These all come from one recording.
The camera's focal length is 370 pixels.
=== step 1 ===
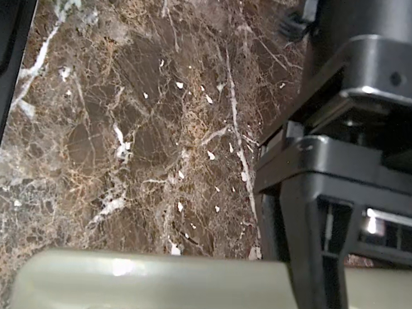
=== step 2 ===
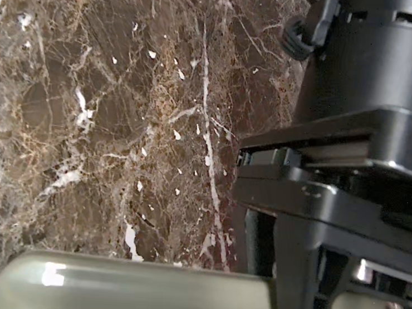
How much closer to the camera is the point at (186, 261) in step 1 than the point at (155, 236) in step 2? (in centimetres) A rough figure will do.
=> 18cm.
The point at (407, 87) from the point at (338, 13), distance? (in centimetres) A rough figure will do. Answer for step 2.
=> Approximately 3cm.
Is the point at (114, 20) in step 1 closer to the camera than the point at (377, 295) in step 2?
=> No.
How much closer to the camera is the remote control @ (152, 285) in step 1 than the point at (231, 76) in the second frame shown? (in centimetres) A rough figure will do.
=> 27cm.
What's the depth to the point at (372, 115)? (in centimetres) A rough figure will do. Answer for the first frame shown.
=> Approximately 9cm.
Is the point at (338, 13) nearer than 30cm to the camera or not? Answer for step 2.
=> Yes.
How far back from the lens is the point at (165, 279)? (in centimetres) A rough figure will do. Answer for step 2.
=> Approximately 11cm.
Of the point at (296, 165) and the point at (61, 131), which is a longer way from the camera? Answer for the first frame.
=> The point at (61, 131).
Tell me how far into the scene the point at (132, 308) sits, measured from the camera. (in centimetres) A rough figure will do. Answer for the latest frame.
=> Approximately 11cm.
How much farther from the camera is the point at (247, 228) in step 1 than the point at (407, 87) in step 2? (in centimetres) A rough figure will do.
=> 22cm.
